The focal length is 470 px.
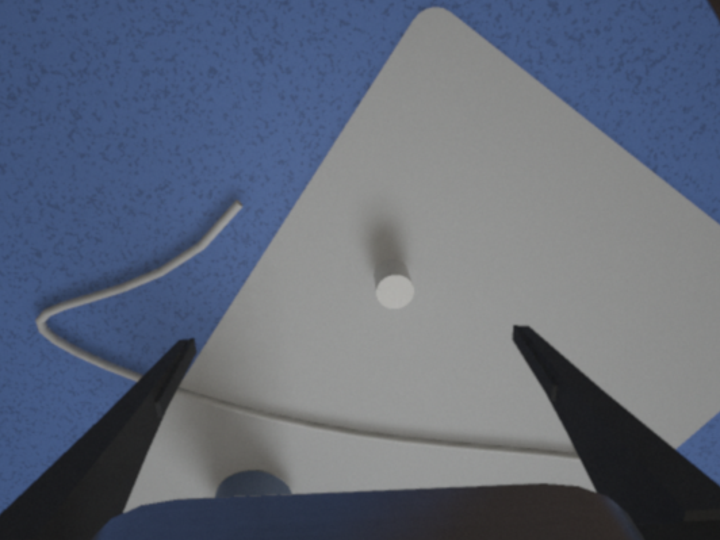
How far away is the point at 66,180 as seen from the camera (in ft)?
0.780

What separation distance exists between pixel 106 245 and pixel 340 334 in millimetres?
139

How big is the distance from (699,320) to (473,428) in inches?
6.01

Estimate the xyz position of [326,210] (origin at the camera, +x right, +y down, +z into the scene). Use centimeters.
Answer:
(-1.8, -3.2, 24.9)

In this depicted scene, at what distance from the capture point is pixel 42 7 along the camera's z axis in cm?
20.5

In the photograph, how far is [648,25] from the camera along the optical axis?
0.714 ft

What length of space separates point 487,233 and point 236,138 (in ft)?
0.468

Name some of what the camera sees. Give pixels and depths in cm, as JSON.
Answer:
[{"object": "cap", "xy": [393, 283], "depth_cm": 24.5}]

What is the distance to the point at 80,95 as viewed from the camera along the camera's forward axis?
0.221 metres

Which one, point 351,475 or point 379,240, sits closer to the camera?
point 379,240

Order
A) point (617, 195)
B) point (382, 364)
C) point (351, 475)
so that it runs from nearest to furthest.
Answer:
point (617, 195)
point (382, 364)
point (351, 475)

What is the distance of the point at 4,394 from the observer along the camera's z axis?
11.47 inches

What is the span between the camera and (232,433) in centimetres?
31.0

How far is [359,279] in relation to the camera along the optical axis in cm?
26.7

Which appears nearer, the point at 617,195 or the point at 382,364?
the point at 617,195

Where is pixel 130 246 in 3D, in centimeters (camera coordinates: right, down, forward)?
(-12.5, -1.3, 25.4)

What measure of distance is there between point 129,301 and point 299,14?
0.180 meters

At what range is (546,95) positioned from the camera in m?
0.228
